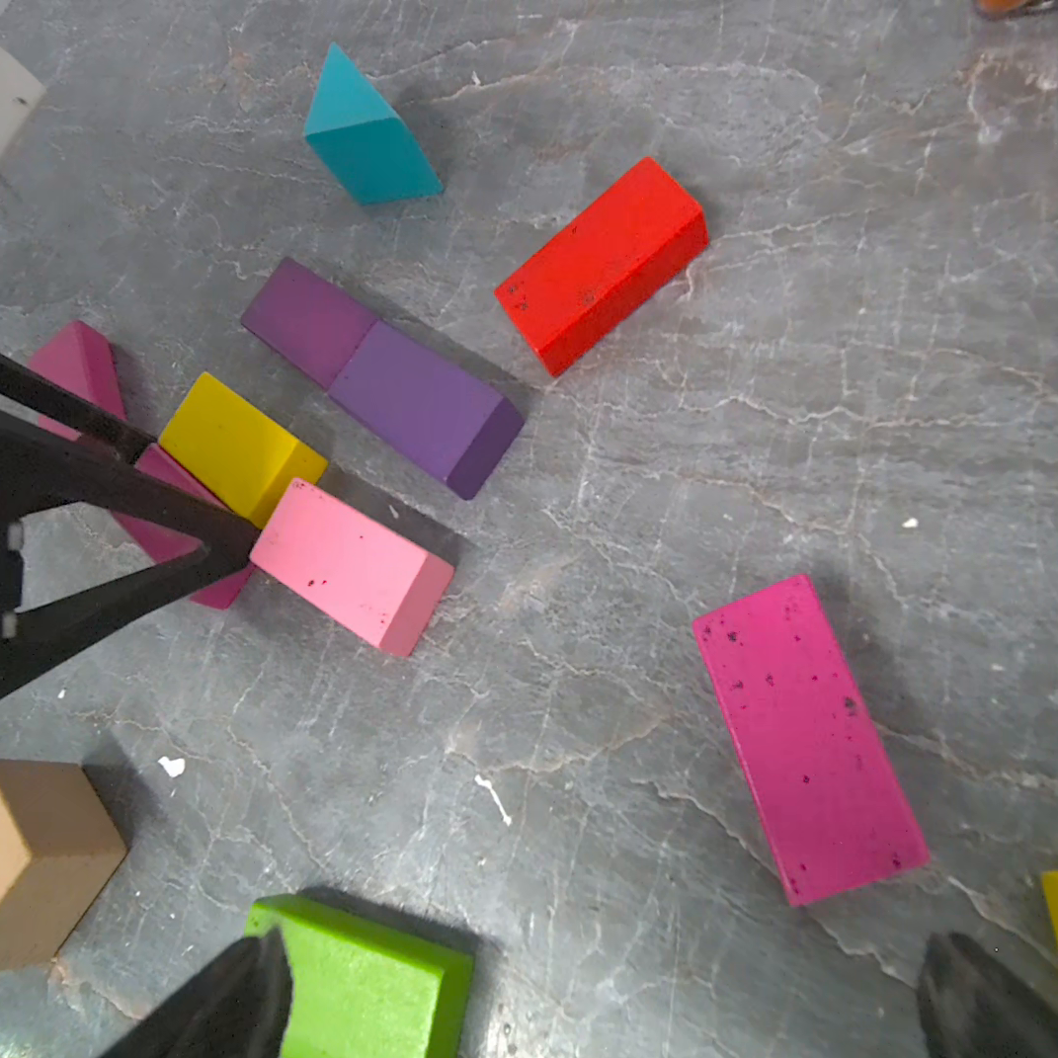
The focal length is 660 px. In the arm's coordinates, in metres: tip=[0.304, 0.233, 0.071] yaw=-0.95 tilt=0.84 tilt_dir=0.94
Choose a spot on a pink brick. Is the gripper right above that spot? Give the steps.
Pink brick: at (837, 817)
Going straight down, the gripper lands at: (698, 919)
Error right in the image ≈ 0.033 m
Error up in the image ≈ 0.020 m
Image right, in the arm's axes = (cos(yaw), sin(yaw)) = (cos(-0.95), sin(-0.95)) = (0.582, -0.813)
Image up, in the arm's axes = (-sin(yaw), cos(yaw)) = (0.813, 0.582)
Move = error right × image right + error up × image up = 0.033 × (0.582, -0.813) + 0.020 × (0.813, 0.582) = (0.035, -0.015) m
Goal = tip + move = (0.304, 0.233) + (0.035, -0.015) = (0.339, 0.218) m
Length of the move = √(0.035² + (-0.015)²) = 0.038 m
Lined up (within 0.02 m)? 0.038 ≥ 0.02, so no
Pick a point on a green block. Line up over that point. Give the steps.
Green block: at (376, 1018)
Going straight down, the gripper lands at: (698, 919)
Error right in the image ≈ -0.074 m
Error up in the image ≈ -0.022 m
Image right, in the arm's axes = (cos(yaw), sin(yaw)) = (cos(-0.95), sin(-0.95)) = (0.582, -0.813)
Image up, in the arm's axes = (-sin(yaw), cos(yaw)) = (0.813, 0.582)
Move = error right × image right + error up × image up = -0.074 × (0.582, -0.813) + (-0.022) × (0.813, 0.582) = (-0.061, 0.047) m
Goal = tip + move = (0.304, 0.233) + (-0.061, 0.047) = (0.243, 0.280) m
Length of the move = √((-0.061)² + 0.047²) = 0.077 m
Lined up before the move (within 0.02 m)? 0.077 ≥ 0.02, so no
